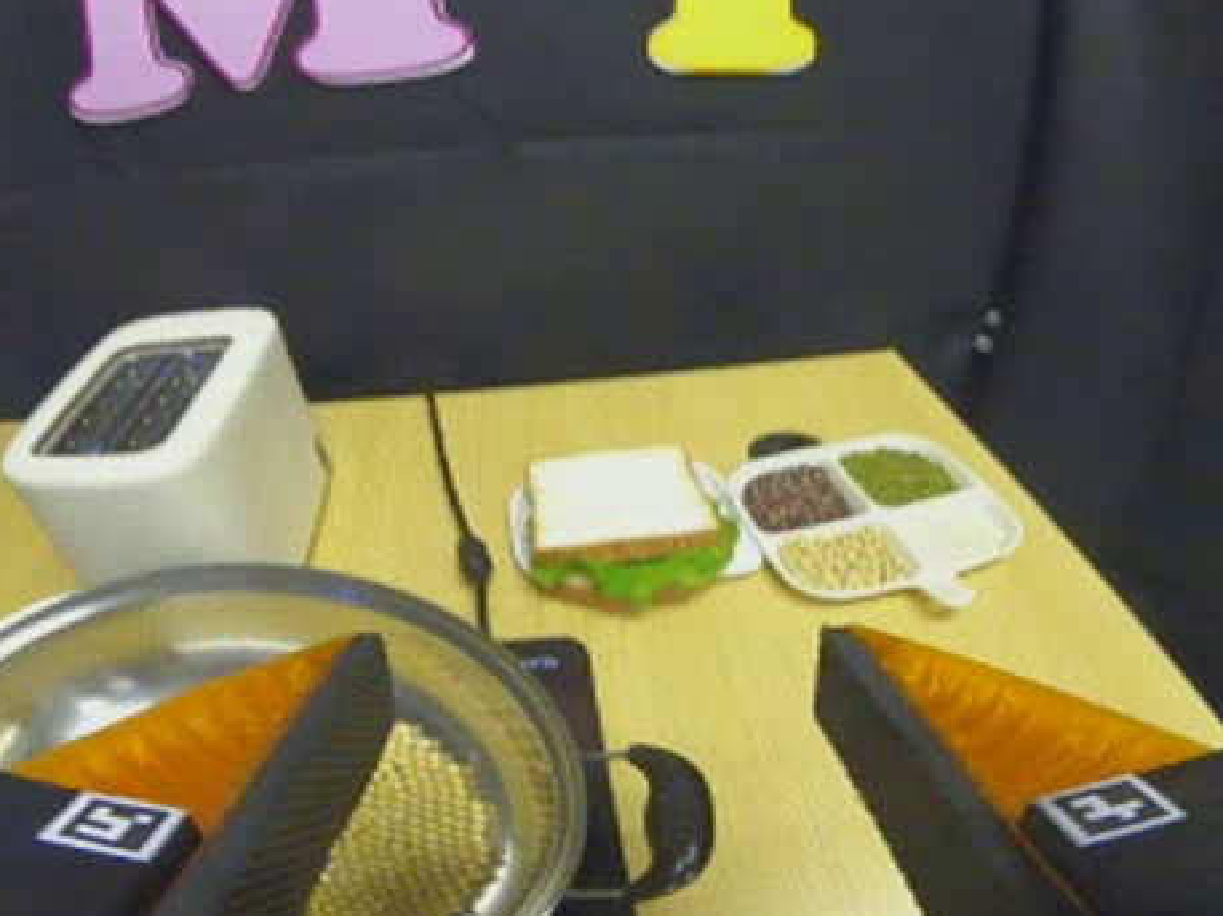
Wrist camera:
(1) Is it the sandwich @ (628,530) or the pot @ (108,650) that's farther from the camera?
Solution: The sandwich
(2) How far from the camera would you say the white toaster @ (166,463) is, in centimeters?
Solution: 33cm
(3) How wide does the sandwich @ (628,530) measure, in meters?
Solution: 0.10m
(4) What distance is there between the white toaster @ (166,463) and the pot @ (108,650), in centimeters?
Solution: 10cm
